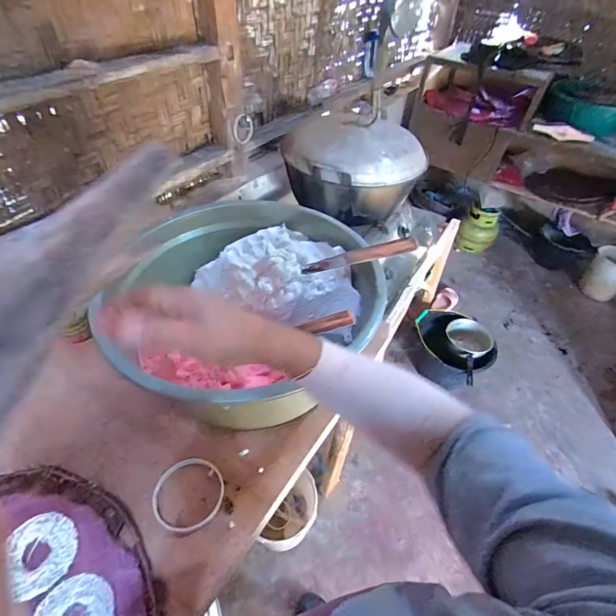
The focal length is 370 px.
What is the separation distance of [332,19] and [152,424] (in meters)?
1.497

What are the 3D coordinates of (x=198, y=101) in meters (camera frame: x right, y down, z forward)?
(-0.327, -0.615, 1.090)

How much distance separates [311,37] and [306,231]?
3.340ft

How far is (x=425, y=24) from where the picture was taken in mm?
1868

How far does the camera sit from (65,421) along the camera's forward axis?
21.15 inches

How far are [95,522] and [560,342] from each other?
191.8 cm

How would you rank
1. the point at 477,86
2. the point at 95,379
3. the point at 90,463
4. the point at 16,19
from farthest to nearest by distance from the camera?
the point at 477,86 → the point at 16,19 → the point at 95,379 → the point at 90,463

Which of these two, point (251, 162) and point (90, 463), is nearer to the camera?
point (90, 463)

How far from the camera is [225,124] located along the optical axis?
1144mm

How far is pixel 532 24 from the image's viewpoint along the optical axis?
1.737 metres

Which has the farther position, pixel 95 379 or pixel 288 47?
pixel 288 47

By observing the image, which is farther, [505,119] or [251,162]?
[505,119]

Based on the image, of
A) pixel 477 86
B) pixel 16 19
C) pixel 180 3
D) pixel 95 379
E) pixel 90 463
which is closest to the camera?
pixel 90 463

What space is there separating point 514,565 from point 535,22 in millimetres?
2327

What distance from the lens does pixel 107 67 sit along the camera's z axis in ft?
2.649

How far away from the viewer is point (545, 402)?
1522 mm

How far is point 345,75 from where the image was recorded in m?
1.605

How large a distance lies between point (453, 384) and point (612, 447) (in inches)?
24.48

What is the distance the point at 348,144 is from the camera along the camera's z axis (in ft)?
3.285

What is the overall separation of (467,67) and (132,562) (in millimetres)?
2226

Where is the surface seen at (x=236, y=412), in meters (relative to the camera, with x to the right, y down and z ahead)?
(-0.111, 0.162, 0.569)

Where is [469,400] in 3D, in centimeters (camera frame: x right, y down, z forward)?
(63.8, 36.8, 144.8)

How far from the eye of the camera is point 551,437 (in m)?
1.418
